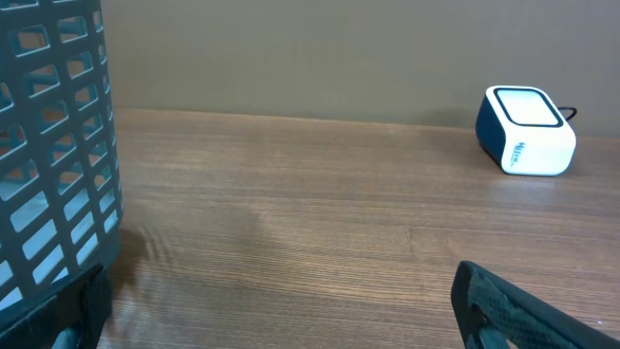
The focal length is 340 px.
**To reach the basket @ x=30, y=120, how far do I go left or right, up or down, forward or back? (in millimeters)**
left 138 / up 10 / forward 105

